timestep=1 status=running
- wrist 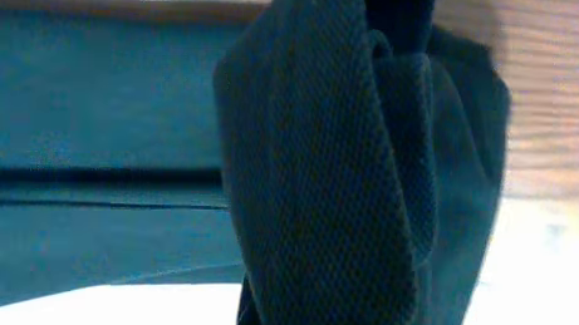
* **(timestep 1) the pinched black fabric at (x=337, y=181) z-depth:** 6.8 centimetres.
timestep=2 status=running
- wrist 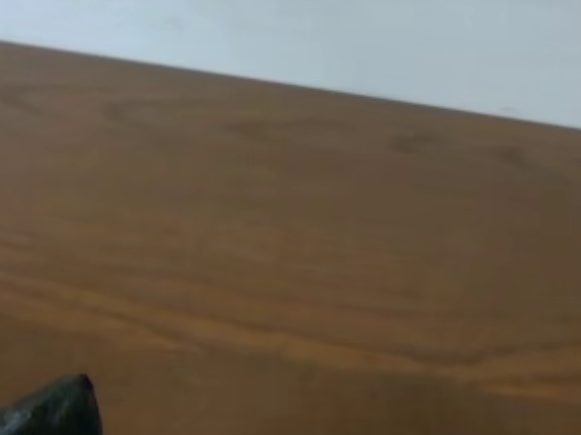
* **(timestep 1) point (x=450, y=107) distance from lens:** 16.1 centimetres.
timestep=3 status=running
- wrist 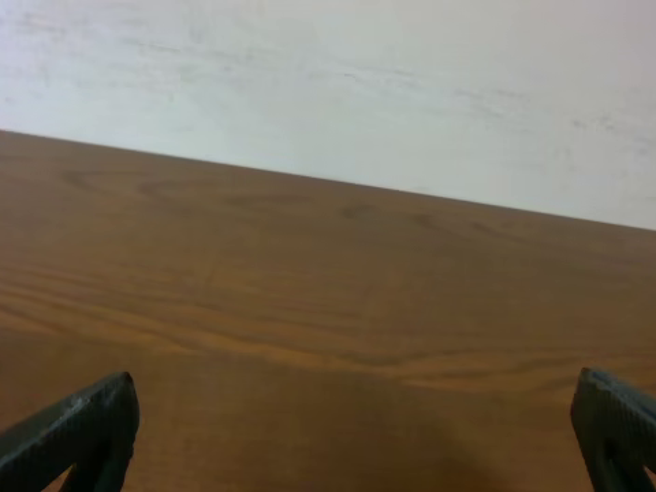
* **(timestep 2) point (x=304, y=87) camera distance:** 60.1 centimetres.
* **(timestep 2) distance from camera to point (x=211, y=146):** 50.1 centimetres.
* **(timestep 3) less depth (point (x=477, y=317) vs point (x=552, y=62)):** Point (x=477, y=317).
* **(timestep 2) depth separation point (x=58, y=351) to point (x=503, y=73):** 22.3 centimetres.
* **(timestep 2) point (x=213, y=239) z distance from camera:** 40.5 centimetres.
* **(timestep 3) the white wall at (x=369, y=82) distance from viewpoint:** 53.2 centimetres.
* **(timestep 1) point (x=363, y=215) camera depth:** 6.6 centimetres.
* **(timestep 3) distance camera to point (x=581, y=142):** 53.7 centimetres.
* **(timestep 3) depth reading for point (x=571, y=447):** 28.3 centimetres.
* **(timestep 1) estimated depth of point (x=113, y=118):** 15.8 centimetres.
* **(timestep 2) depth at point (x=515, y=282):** 37.9 centimetres.
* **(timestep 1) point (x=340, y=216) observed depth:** 6.7 centimetres.
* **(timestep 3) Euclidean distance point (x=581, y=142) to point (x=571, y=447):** 39.8 centimetres.
